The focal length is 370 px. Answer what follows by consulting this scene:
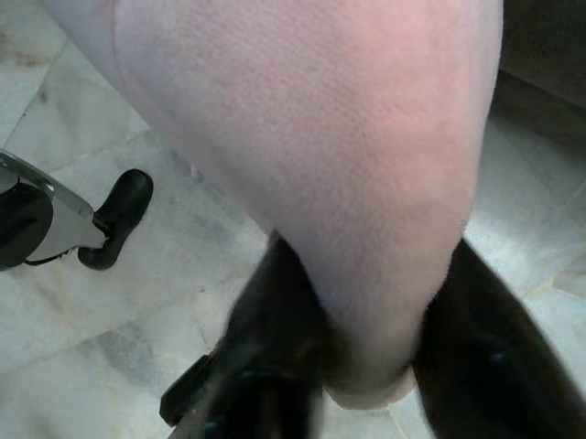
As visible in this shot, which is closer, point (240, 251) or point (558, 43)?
point (558, 43)

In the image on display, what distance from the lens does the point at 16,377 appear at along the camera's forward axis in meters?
0.674

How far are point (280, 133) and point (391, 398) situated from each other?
59 millimetres

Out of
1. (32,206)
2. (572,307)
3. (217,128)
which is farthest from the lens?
(572,307)

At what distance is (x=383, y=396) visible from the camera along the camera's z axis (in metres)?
0.075

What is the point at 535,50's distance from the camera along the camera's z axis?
0.408 metres

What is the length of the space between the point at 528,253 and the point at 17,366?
95.4 cm

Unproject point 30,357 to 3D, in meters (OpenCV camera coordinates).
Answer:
(-0.478, 0.267, 0.675)

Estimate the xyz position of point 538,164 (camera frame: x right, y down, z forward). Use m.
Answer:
(0.451, -0.088, 0.667)

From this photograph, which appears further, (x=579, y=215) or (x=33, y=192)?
(x=579, y=215)

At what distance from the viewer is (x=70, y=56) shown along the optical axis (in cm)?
70.6

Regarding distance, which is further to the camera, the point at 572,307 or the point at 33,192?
the point at 572,307

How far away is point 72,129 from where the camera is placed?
697mm

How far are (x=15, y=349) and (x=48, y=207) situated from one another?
0.458 metres

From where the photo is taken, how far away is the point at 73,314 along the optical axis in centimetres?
67.5

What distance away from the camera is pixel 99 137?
693 mm

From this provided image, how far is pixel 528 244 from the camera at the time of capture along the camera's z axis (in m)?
0.662

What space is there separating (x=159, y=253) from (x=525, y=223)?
26.26 inches

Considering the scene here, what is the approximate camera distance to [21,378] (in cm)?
67.4

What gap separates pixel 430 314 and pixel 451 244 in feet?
0.039

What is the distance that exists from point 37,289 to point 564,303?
37.77 inches

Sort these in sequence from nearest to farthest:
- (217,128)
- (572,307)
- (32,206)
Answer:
(217,128), (32,206), (572,307)

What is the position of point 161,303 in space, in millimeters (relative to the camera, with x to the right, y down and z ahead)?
(-236, 165, 669)
